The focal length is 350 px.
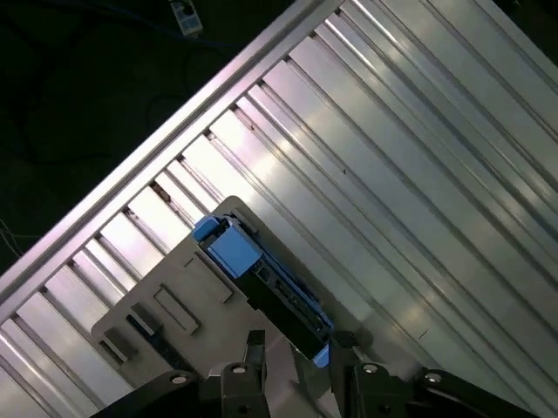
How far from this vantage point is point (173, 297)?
352mm

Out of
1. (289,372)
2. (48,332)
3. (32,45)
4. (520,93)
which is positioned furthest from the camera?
(32,45)

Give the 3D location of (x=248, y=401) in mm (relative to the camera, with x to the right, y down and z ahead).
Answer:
(-8, 53, 97)

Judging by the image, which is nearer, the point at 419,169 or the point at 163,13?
the point at 419,169

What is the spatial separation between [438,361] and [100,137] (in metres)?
1.198

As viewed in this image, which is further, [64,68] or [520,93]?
[64,68]

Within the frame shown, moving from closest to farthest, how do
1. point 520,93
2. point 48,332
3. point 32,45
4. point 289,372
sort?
point 289,372 < point 48,332 < point 520,93 < point 32,45

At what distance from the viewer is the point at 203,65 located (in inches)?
47.08

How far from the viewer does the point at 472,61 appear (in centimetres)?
38.5

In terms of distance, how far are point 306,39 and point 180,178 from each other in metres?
0.207

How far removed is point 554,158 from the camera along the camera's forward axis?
0.384 metres

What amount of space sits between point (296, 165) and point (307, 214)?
2.16 inches

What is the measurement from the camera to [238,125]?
14.74 inches

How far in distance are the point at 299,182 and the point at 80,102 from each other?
1.116m

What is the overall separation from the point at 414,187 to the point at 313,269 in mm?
144

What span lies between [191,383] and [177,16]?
4.382ft

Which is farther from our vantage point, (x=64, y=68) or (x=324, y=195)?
(x=64, y=68)

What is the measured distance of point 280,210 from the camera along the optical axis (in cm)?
37.5

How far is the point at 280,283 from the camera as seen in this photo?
8.52 inches

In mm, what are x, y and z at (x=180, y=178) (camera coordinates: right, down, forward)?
(-103, -36, 371)

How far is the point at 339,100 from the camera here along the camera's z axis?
1.244 ft

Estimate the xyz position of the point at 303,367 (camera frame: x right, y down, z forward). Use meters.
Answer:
(0.028, 0.162, 0.361)

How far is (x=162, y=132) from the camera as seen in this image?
0.370m
